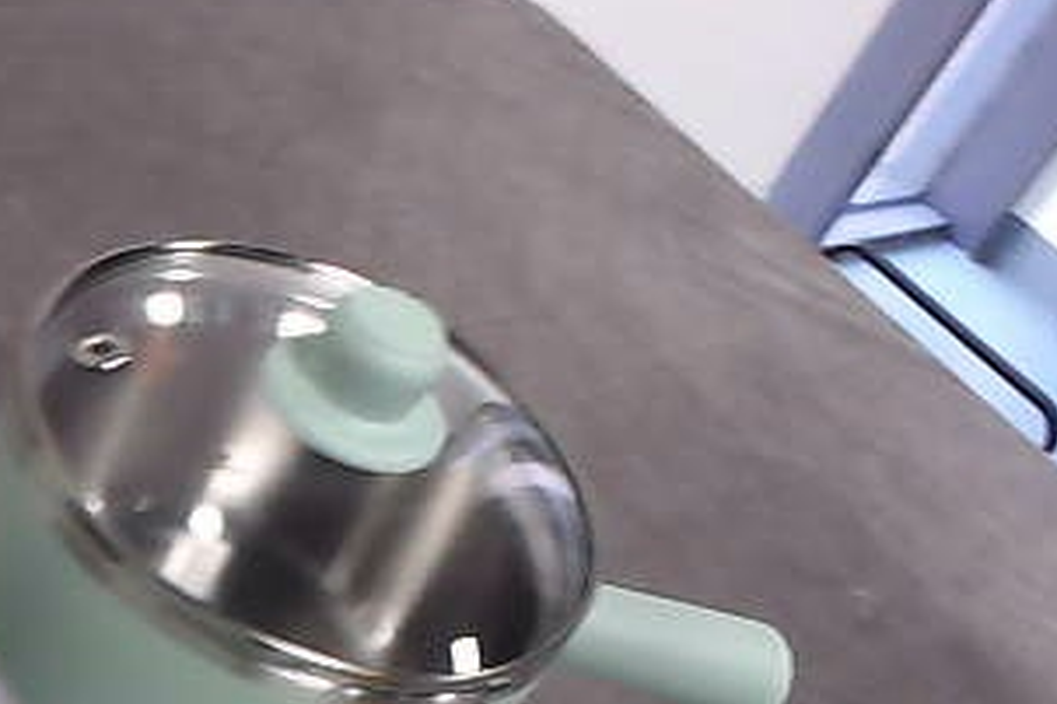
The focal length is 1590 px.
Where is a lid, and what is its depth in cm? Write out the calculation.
Position in the image: (285, 464)
Endpoints: (45, 319), (572, 624)
Size in pixels = √((572 − 45)² + (624 − 319)²) = 609 px
True size ≈ 15.2 cm
Depth = focal length × true size ÷ size in pixels = 1590 × 15.2 ÷ 609 = 39.7 cm
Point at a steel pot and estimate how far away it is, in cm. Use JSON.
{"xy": [225, 667], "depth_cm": 34.6}
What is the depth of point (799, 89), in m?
1.646
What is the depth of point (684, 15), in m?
1.389
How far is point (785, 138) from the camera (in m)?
1.707
